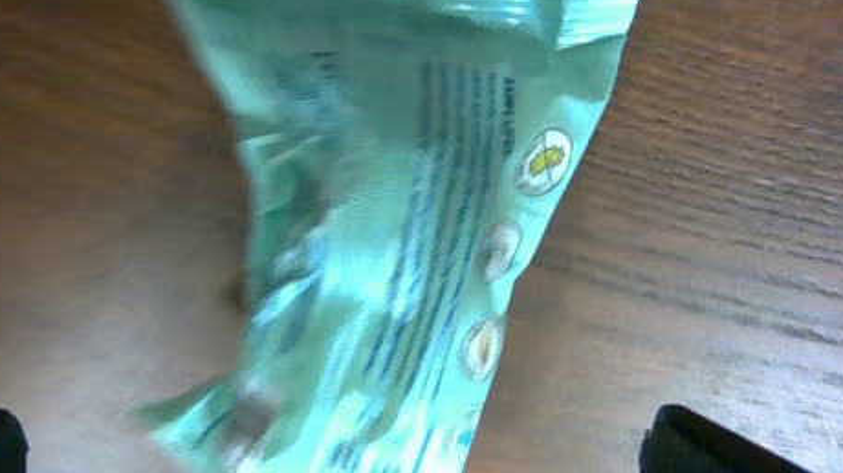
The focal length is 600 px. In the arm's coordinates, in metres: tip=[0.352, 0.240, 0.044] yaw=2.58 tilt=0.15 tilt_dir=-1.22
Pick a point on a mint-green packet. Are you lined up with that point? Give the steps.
Mint-green packet: at (413, 85)
Where the gripper would land: (357, 399)
Offset right in the picture: about 0.007 m
Offset up in the picture: about 0.054 m
Picture right, in the arm's axes = (cos(yaw), sin(yaw)) = (cos(2.58), sin(2.58)) = (-0.846, 0.533)
Picture up, in the arm's axes = (-sin(yaw), cos(yaw)) = (-0.533, -0.846)
Move = offset right * picture right + offset up * picture up = 0.007 * (-0.846, 0.533) + 0.054 * (-0.533, -0.846) = (-0.035, -0.042) m
Goal = tip + move = (0.352, 0.240) + (-0.035, -0.042) = (0.317, 0.198) m
Distance to move = sqrt((-0.035)^2 + (-0.042)^2) = 0.055 m
Lined up (within 0.02 m)? 0.055 >= 0.02, so no
